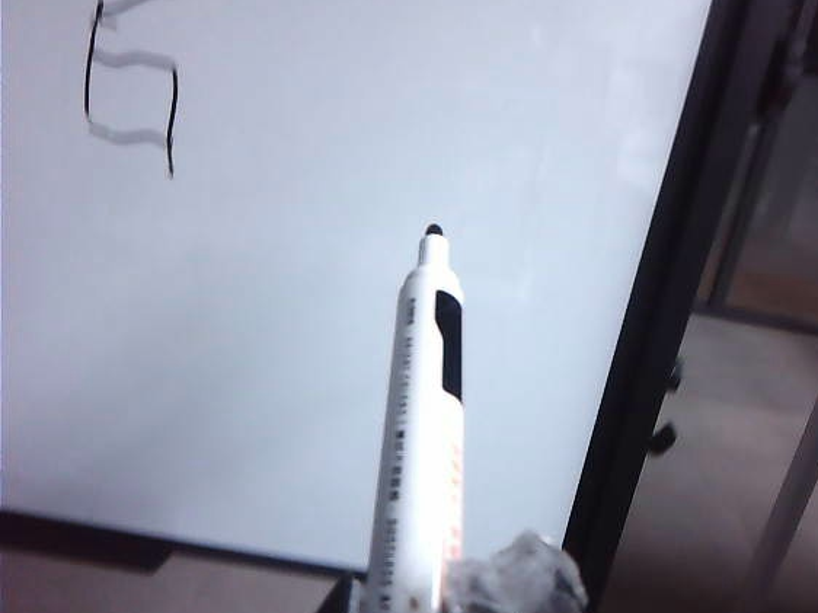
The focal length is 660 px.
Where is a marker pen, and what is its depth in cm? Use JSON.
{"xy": [418, 507], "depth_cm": 10.7}
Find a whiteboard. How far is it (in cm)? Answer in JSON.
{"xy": [198, 318], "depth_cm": 46.5}
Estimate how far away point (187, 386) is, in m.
0.487
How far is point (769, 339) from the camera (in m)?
3.065
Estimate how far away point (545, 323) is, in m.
0.451
